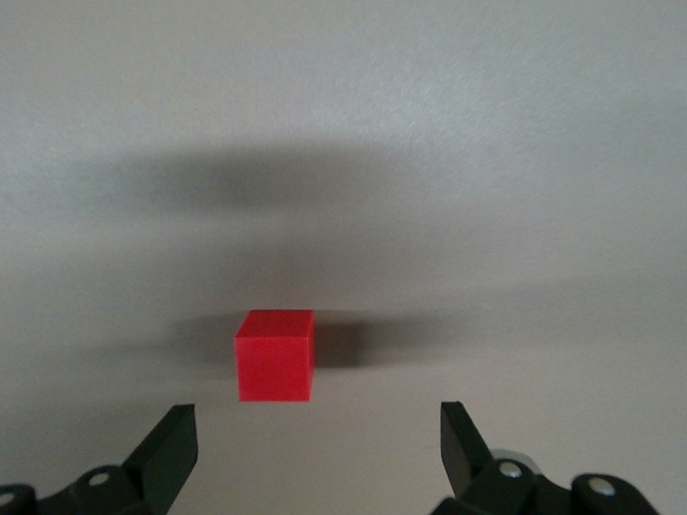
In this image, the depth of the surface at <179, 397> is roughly 24.1 cm.
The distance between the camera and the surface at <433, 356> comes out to 23.5 cm.
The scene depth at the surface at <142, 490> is 11.1 cm.
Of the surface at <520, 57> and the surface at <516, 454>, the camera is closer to the surface at <520, 57>.
